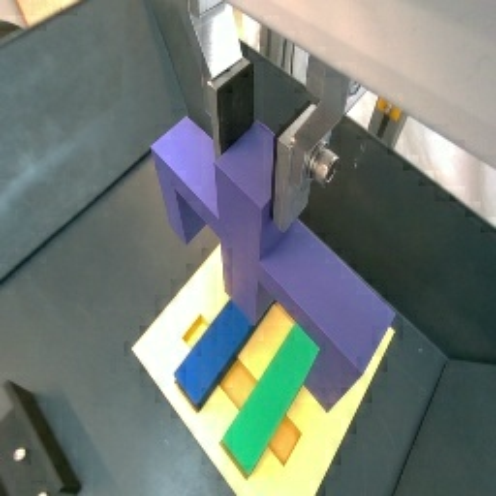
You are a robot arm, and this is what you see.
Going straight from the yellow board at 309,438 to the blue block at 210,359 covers 12.5 cm.
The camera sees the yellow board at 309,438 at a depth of 32.6 cm.
